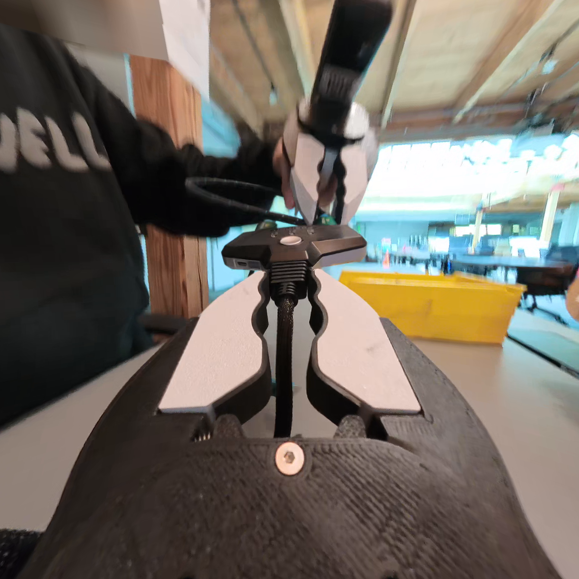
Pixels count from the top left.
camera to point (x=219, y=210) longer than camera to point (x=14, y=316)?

Yes

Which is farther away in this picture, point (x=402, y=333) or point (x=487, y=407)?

Point (x=487, y=407)

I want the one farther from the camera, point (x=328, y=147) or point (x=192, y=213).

Point (x=192, y=213)

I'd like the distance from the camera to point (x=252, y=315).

Roughly 3.7 inches

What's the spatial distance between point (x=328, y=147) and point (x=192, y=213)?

Roughly 8.8 inches

